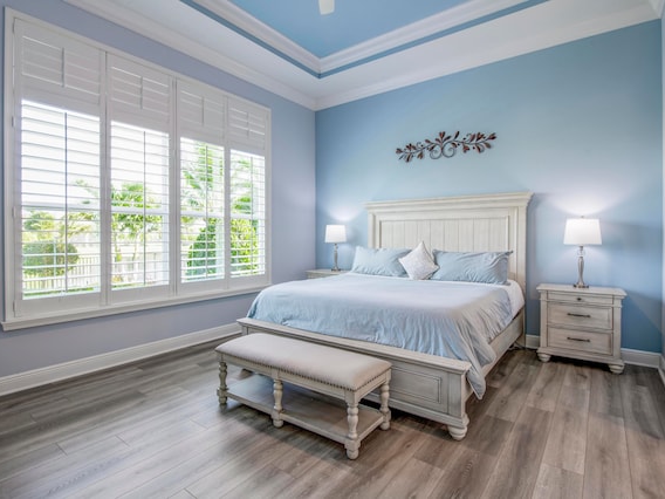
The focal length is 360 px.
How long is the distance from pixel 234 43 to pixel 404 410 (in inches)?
158

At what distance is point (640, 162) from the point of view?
3.22 m

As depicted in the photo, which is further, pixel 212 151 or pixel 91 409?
pixel 212 151

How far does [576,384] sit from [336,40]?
4.26 m

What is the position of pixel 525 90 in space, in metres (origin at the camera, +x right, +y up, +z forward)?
(2.12, 1.74, 3.80)

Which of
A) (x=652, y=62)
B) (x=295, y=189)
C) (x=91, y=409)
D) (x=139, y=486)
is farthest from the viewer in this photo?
(x=295, y=189)

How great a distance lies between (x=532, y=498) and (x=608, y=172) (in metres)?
3.16

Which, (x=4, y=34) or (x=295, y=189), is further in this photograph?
(x=295, y=189)

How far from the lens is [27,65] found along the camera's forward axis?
2.91 m

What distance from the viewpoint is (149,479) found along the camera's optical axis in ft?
6.01

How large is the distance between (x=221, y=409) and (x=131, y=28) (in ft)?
11.6

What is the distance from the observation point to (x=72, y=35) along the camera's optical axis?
10.2 feet

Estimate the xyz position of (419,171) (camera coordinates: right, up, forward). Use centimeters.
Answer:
(115, 102, 462)

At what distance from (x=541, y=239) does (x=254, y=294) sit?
11.5 feet

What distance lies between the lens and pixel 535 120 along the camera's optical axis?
148 inches

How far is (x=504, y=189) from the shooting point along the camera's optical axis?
3.96m

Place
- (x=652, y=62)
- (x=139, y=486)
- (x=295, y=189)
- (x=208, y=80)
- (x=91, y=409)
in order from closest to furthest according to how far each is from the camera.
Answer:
(x=139, y=486), (x=91, y=409), (x=652, y=62), (x=208, y=80), (x=295, y=189)

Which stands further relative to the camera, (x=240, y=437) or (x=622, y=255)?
(x=622, y=255)

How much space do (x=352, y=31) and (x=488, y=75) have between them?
1.63 meters

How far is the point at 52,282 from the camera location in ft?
9.96

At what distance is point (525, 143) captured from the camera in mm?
3824

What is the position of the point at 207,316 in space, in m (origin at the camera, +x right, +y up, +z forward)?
(-1.44, -0.79, 4.23)

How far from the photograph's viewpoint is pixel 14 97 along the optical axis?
2848mm
